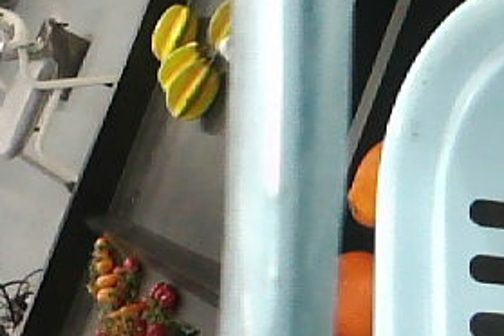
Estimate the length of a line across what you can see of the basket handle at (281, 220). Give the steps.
Physical size ~ 1.1 cm
Edges: (224, 218), (342, 224)
Size in pixels = sqrt((342 - 224)**2 + (224 - 218)**2) = 118 px
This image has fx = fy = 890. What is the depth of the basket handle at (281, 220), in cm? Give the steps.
Depth = focal length * physical size / size in pixels = 890 * 1.1 / 118 = 8.3 cm
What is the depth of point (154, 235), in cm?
134.8
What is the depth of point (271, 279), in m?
0.08
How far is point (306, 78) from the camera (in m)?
0.08
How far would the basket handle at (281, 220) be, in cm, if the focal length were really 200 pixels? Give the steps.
Depth = focal length * physical size / size in pixels = 200 * 1.1 / 118 = 1.9 cm
